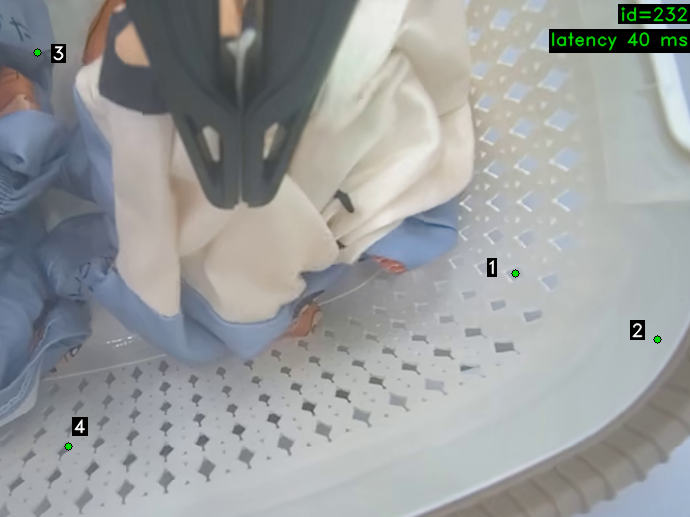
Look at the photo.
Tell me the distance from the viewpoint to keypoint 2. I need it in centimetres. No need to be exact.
approx. 15 cm
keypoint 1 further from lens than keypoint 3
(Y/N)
Y
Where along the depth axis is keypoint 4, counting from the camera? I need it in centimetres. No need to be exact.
approx. 16 cm
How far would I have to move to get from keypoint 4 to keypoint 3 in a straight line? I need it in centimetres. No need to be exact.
approx. 14 cm
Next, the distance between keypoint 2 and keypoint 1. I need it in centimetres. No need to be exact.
approx. 5 cm
